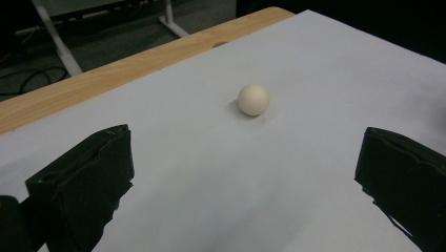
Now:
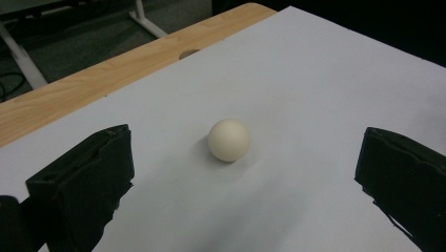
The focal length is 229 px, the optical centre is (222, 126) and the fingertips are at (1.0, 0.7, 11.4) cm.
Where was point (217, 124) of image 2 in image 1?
[245, 87]
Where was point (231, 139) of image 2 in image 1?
[255, 97]
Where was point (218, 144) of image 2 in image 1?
[245, 100]
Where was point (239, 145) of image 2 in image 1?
[261, 101]
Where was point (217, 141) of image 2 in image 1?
[244, 98]
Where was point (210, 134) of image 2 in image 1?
[240, 94]
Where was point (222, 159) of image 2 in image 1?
[248, 113]
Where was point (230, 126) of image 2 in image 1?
[255, 88]
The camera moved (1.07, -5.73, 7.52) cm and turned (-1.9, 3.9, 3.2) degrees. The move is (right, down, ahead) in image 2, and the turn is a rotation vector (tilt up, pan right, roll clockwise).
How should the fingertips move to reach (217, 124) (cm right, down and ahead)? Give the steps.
In image 1: (245, 87)
Lens distortion: small
Without the rotation = (245, 87) rotated by (1.9, -3.9, -3.2) degrees = (227, 79)
Disparity in y = 79 - 124 = -45 px
Pixels from centre = 79 - 126 = -47 px
Depth = (focal length · move down - pixels from centre · move ahead) / disparity = (229 · (-5.73) - (-47) · 7.52) / (-45) = (-1312.17 - (-353.44)) / (-45) = -958.73 / (-45) = 21.3 cm
Right of the camera = (x - centre x) · depth / focal length = (217 - 222) · 21.3 / 229 = -0.5 cm
Down from the camera = (y - centre y) · depth / focal length = (124 - 126) · 21.3 / 229 = -0.2 cm
Offset = (right, down, depth) - fingertips = (-0.5, -0.2, 21.3) - (1.0, 0.7, 11.4) = (-1.5, -0.9, 9.9) cm
Between the fingers? no
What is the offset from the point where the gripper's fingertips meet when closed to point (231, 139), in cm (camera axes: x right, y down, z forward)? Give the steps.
In image 1: (255, 97)
Lens distortion: small
Without the rotation = (255, 97) rotated by (1.9, -3.9, -3.2) degrees = (237, 88)
Disparity in y = 88 - 139 = -51 px
Pixels from centre = 88 - 126 = -38 px
Depth = (focal length · move down - pixels from centre · move ahead) / disparity = (229 · (-5.73) - (-38) · 7.52) / (-51) = (-1312.17 - (-285.76)) / (-51) = -1026.41 / (-51) = 20.1 cm
Right of the camera = (x - centre x) · depth / focal length = (231 - 222) · 20.1 / 229 = 0.8 cm
Down from the camera = (y - centre y) · depth / focal length = (139 - 126) · 20.1 / 229 = 1.1 cm
Offset = (right, down, depth) - fingertips = (0.8, 1.1, 20.1) - (1.0, 0.7, 11.4) = (-0.2, 0.4, 8.7) cm
Between the fingers? no
